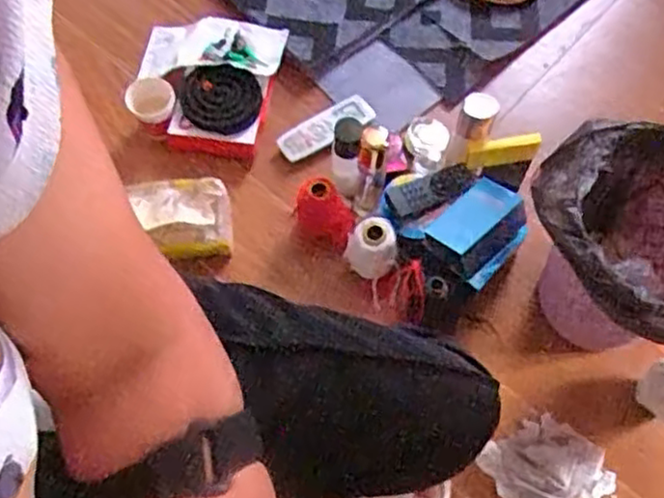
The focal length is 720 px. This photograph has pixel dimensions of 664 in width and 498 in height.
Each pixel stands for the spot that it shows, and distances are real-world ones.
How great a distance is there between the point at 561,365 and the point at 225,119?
637 mm

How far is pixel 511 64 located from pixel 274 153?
17.27 inches

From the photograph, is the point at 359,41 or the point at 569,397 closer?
the point at 569,397

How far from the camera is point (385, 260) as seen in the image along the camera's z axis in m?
1.031

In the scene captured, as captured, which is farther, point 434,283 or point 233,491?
point 434,283

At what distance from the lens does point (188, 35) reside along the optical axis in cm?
123.3

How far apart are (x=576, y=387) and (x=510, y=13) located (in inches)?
26.83

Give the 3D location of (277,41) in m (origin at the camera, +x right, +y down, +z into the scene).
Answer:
(-0.090, -0.343, 1.196)

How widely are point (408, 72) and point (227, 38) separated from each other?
1.029 ft

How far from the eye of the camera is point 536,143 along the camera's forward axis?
1.016m

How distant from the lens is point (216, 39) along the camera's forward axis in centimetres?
121.2

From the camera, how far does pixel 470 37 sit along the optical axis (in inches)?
49.37

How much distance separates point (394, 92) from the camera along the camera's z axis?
123.0 cm

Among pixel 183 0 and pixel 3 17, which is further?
pixel 183 0

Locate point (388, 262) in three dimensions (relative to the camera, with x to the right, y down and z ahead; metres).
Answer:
(0.081, 0.019, 1.028)

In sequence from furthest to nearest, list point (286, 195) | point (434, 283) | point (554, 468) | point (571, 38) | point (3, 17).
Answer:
point (571, 38), point (286, 195), point (434, 283), point (554, 468), point (3, 17)

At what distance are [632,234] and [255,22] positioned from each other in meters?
0.696

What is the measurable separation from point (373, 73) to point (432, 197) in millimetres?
327

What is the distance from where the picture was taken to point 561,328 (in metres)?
1.041

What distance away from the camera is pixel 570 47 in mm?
1232

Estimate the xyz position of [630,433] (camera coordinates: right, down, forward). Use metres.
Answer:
(0.423, 0.262, 0.996)

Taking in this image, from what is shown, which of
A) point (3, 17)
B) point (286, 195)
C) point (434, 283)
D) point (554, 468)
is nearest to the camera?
point (3, 17)

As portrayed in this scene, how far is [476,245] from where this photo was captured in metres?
0.966
